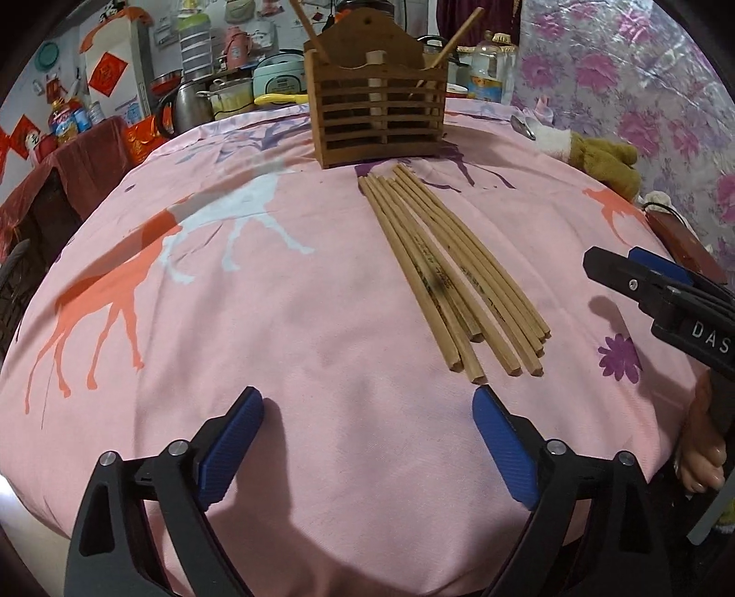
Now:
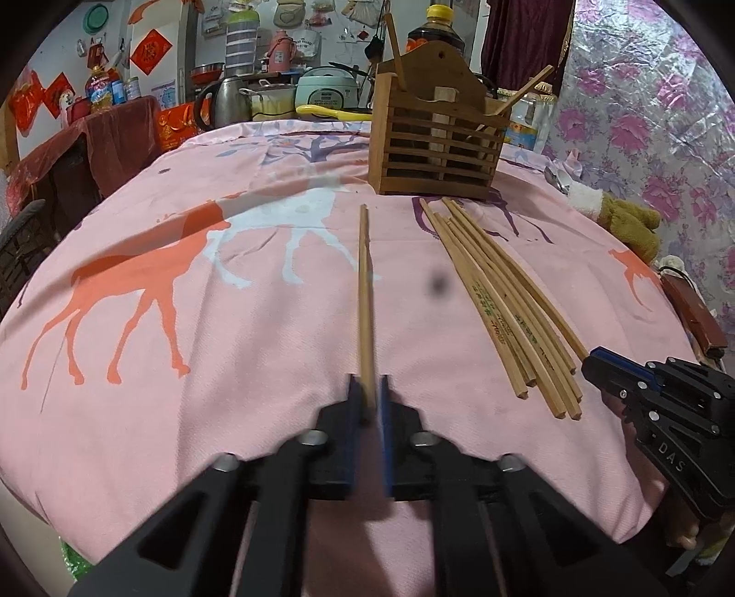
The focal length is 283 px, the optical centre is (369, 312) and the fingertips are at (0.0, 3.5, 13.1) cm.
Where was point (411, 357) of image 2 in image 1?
[338, 324]
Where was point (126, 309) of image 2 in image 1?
[99, 323]
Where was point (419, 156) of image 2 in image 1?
[357, 123]
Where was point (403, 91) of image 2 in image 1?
[325, 64]
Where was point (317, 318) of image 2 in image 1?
[249, 299]
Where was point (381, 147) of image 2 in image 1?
[316, 122]
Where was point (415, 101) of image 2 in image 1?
[340, 71]
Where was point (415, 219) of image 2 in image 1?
[357, 186]
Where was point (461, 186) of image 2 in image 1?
[408, 145]
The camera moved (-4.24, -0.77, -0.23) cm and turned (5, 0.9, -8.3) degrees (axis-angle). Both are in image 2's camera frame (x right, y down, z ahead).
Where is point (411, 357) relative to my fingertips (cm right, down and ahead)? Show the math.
Match in image 1: (338, 324)
Lens distortion: small
Corrected for the turn = (338, 324) rotated by (-5, -0.9, 8.3) degrees = (330, 344)
Parallax in x = 330 - 411 = -81 px
Pixels from centre = 330 - 369 = -39 px
Depth = (focal length × move right - pixels from centre × move ahead) / parallax = (283 × (-4.24) - (-39) × (-0.23)) / (-81) = (-1199.92 - 8.97) / (-81) = -1208.89 / (-81) = 14.9 cm
Right of the camera = (x - centre x) × depth / focal length = (411 - 369) × 14.9 / 283 = 2.2 cm
Down from the camera = (y - centre y) × depth / focal length = (357 - 312) × 14.9 / 283 = 2.4 cm
Offset = (right, down, depth) - fingertips = (2.2, 2.4, 14.9) - (0.0, 3.5, 13.1) = (2.2, -1.1, 1.8) cm
Is that point where the fingertips would close? no
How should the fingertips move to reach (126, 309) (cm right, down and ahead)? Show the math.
Match in image 1: (99, 323)
Lens distortion: too large to triangulate
Estimated depth ≈ 14.0 cm
Right of the camera ≈ -16.6 cm
Down from the camera ≈ -0.2 cm
Offset = (right, down, depth) - fingertips = (-16.6, -0.2, 14.0) - (0.0, 3.5, 13.1) = (-16.6, -3.7, 0.9) cm
Is that point where the fingertips would close? no
